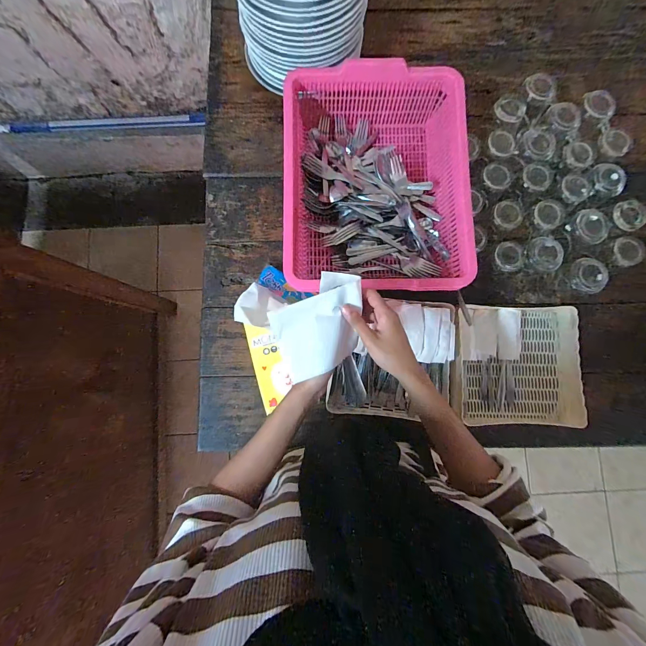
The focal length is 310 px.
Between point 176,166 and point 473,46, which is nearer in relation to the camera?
point 473,46

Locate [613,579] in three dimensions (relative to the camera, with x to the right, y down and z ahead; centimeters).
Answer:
(106.9, 94.6, 113.9)

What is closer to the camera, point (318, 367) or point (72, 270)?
point (318, 367)

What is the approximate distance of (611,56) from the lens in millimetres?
660

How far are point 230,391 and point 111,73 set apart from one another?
1173 millimetres

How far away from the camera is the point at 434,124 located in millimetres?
593

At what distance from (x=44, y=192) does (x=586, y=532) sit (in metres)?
2.578

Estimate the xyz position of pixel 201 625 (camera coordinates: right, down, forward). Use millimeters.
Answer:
(-78, 196, 200)

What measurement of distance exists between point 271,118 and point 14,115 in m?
1.221

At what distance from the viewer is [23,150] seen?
124.7 centimetres

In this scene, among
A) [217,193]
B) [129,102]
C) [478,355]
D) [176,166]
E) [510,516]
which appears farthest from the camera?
[176,166]

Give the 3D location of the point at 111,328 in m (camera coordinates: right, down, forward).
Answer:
(-0.620, 0.017, 0.907)

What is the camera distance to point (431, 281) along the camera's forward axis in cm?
49.9

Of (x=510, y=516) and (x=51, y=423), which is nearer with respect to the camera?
(x=510, y=516)

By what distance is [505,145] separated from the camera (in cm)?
55.2

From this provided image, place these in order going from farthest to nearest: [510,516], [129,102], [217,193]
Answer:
[129,102], [217,193], [510,516]

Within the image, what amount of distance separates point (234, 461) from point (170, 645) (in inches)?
7.28

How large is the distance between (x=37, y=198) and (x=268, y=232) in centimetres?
135.1

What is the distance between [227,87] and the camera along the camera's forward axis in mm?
658

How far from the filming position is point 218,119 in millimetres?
647

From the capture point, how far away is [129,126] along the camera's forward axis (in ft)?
3.989

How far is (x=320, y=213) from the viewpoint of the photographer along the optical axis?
0.592m

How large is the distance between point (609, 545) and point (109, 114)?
2.487 meters
